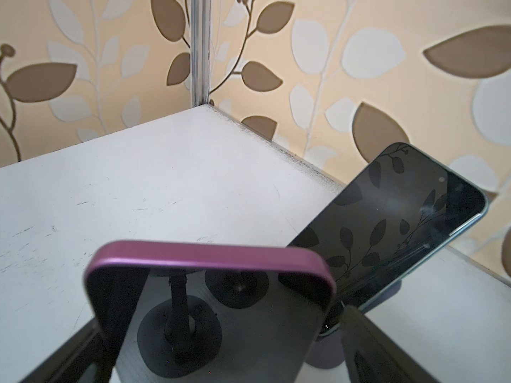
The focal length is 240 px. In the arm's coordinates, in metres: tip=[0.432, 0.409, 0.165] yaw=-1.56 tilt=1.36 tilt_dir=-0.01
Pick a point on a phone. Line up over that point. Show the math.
Phone: pixel (214, 309)
Spot straight below the gripper: (228, 319)
Error right in the image: about -0.007 m
Error up in the image: about -0.009 m (measured parallel to the ground, though from here the point appears above the landing spot)
Image right, in the arm's axes = (cos(yaw), sin(yaw)) = (cos(-1.56), sin(-1.56)) = (0.011, -1.000)
Image up, in the arm's axes = (-sin(yaw), cos(yaw)) = (1.000, 0.011)
Move = error right * image right + error up * image up = -0.007 * (0.011, -1.000) + (-0.009) * (1.000, 0.011) = (-0.009, 0.007) m
Goal = tip + move = (0.432, 0.409) + (-0.009, 0.007) = (0.423, 0.416) m
Length of the move = sqrt((-0.009)^2 + 0.007^2) = 0.011 m
Lined up already (within 0.02 m)? 0.011 < 0.02, so yes
